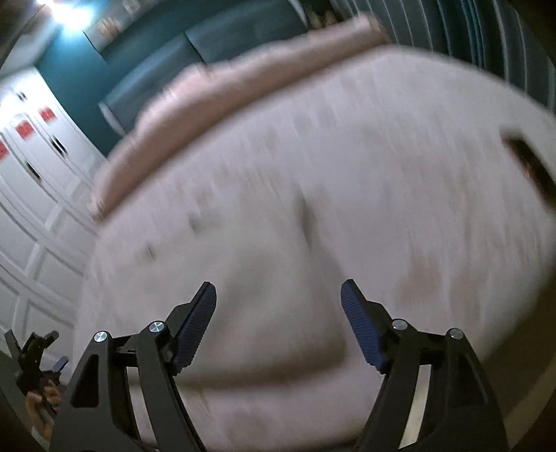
> Find the distance between the sweater at (250, 250) and the camera. Answer in cm. Return JSON.
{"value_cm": 33.1}
> Which sits closer to the camera, point (138, 175) or point (460, 257), in this frame? Return JSON.
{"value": "point (460, 257)"}
> For this image, determine the depth of point (369, 170). Answer in cm. Return JSON.
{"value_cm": 32.4}
> From the camera, how far is point (150, 152)? Answer in cm. Return JSON.
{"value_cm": 75.5}
> does point (245, 140) sit further than 28 cm away from the lens
Return JSON.
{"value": true}
> I want to know how far point (463, 227) is from the camera. Answer in cm. Return JSON.
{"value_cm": 20.4}
